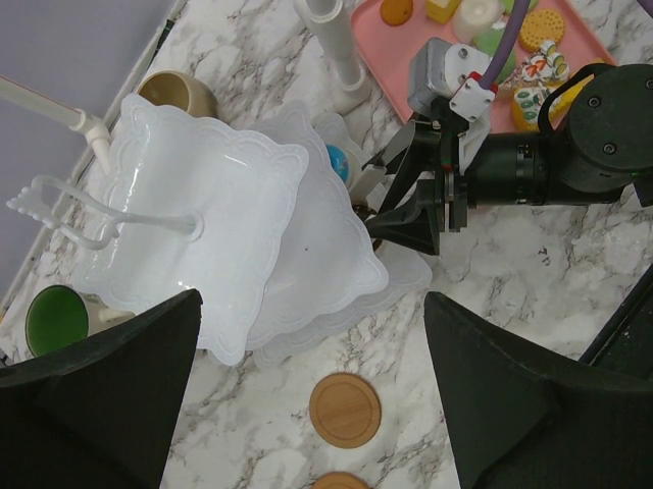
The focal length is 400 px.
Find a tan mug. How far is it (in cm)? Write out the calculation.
Position in the image: (176, 89)
Endpoints: (145, 81), (217, 103)
Size in the image = sqrt((217 - 145)^2 + (103 - 81)^2) = 75 px
Physical size: about 9.2 cm
Depth = focal length * physical size / size in the image = 400 * 9.2 / 75 = 49.1 cm
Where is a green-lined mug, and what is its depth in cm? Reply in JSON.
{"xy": [64, 316], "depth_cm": 52.7}
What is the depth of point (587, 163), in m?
0.219
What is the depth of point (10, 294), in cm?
66.5
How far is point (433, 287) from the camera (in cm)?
47.5
